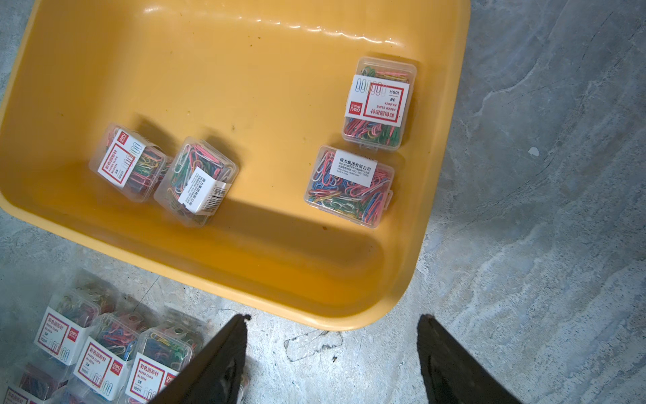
[request] Operator here: in the gripper camera, should I jog up or down to aim at the yellow tray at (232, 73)?
[reply] Should be up.
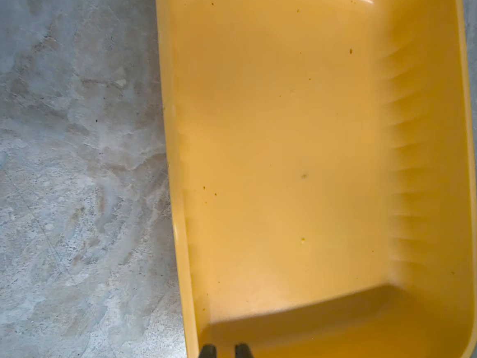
[request] Operator here: in the gripper camera, should I jog up or down to aim at the yellow tray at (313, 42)?
[reply] Should be up.
